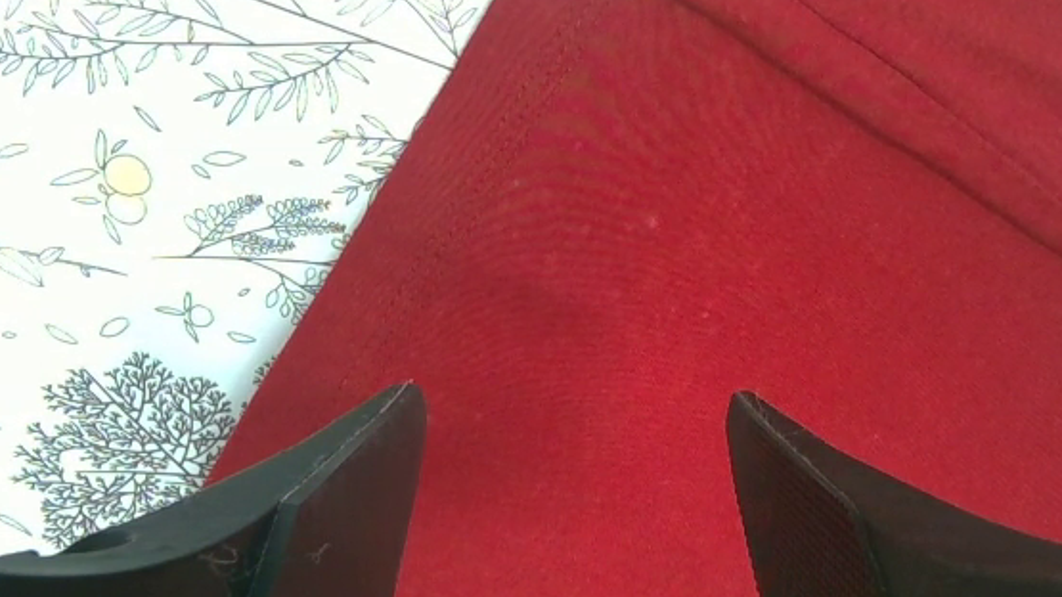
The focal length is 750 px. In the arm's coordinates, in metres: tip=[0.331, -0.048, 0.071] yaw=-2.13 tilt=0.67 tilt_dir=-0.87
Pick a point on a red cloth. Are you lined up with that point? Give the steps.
Red cloth: pixel (827, 131)
Spot straight below the gripper: (524, 332)
Error right in the image ≈ 0.084 m
Error up in the image ≈ 0.053 m
Image right, in the arm's axes = (cos(yaw), sin(yaw)) = (cos(-2.13), sin(-2.13)) = (-0.531, -0.848)
Image up, in the arm's axes = (-sin(yaw), cos(yaw)) = (0.848, -0.531)
Move = error right × image right + error up × image up = 0.084 × (-0.531, -0.848) + 0.053 × (0.848, -0.531) = (0.000, -0.099) m
Target = tip + move = (0.331, -0.048) + (0.000, -0.099) = (0.331, -0.147) m
Length of the move = √(0.000² + (-0.099)²) = 0.099 m
Lined up (within 0.02 m)? 0.099 ≥ 0.02, so no
